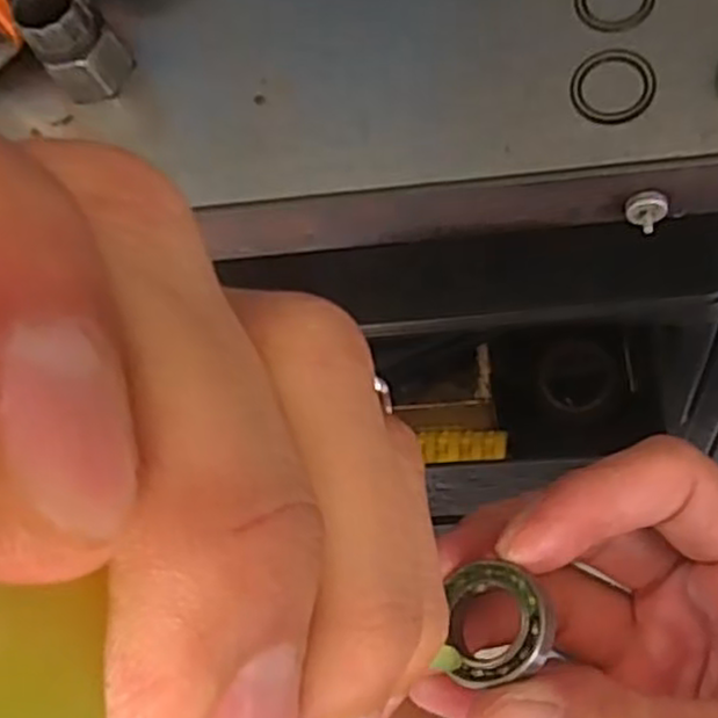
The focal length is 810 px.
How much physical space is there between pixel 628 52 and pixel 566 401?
0.811ft

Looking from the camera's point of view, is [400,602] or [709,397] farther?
[709,397]

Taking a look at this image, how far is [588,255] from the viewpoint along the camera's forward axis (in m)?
0.364

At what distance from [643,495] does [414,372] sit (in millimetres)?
331

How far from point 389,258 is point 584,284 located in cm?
8.8

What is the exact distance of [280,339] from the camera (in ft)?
0.289

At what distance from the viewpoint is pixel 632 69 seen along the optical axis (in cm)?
26.0

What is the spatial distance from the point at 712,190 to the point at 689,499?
10.4 centimetres

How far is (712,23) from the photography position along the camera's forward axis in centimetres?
26.2

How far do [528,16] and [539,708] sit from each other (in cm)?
22.5

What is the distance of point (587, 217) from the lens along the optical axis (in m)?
0.244

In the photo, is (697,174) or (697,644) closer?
(697,644)

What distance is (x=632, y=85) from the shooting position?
0.847ft

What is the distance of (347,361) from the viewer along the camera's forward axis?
0.300 ft

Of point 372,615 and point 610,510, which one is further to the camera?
point 610,510

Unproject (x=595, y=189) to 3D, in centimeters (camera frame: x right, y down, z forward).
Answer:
(7.0, -4.8, 24.1)

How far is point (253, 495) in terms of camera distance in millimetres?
70

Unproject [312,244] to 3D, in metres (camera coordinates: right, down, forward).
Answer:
(-0.012, -0.033, 0.266)

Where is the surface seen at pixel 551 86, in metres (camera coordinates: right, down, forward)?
(0.062, -0.084, 0.268)

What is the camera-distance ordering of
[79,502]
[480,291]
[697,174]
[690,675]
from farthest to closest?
[480,291] → [697,174] → [690,675] → [79,502]

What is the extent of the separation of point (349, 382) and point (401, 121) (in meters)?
0.203

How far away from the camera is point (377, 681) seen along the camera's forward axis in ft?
0.274

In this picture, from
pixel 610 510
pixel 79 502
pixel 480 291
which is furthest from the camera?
pixel 480 291
